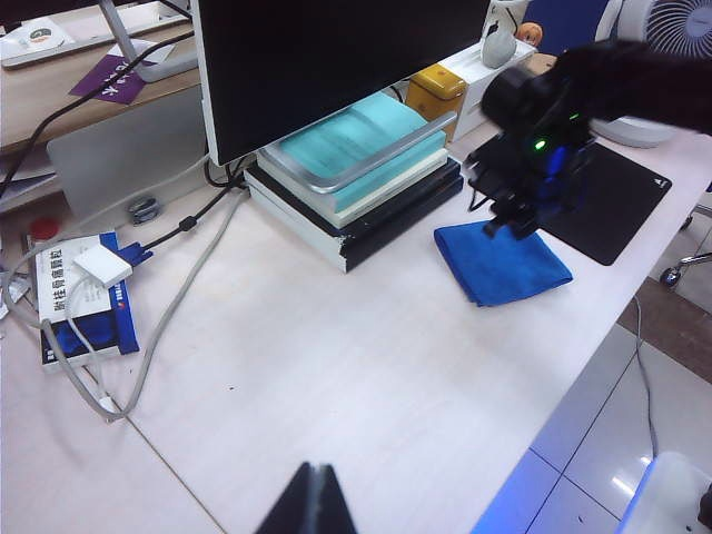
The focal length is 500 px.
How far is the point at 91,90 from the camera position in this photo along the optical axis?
70.3 centimetres

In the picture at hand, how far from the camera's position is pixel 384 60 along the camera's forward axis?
685 millimetres

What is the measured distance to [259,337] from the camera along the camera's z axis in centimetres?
63.6

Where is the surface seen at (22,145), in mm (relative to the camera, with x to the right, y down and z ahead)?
(-425, -153, 629)

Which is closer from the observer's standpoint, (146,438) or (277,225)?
(146,438)

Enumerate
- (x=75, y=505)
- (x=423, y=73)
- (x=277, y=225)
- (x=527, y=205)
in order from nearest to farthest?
(x=75, y=505), (x=527, y=205), (x=277, y=225), (x=423, y=73)

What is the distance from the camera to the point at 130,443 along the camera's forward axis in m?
0.534

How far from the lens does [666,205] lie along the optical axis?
0.923 m

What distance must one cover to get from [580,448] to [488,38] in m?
1.232

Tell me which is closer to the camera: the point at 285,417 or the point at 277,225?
the point at 285,417

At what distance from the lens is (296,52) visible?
54.8cm

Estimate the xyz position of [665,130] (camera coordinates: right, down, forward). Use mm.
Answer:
(603, -277, 1020)

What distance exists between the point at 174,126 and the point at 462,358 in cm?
50.0

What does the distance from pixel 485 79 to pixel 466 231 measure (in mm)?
305

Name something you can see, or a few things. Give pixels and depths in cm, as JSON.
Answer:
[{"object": "black mat", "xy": [606, 206], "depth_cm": 89.4}, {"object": "blue rag", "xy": [501, 260], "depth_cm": 76.4}]

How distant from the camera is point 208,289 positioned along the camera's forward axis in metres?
0.676

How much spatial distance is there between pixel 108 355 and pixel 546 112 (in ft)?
1.780

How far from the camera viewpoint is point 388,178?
29.49 inches
